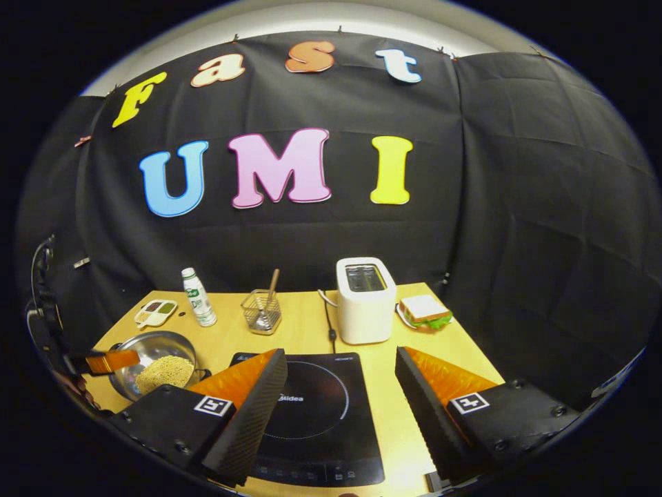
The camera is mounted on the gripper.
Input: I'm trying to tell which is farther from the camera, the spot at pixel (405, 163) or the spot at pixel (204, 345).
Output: The spot at pixel (405, 163)
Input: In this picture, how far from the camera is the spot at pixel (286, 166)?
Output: 81.1 cm
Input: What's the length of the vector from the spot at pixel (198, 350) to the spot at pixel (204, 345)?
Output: 2.7 cm
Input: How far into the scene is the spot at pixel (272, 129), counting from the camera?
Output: 75.6 cm
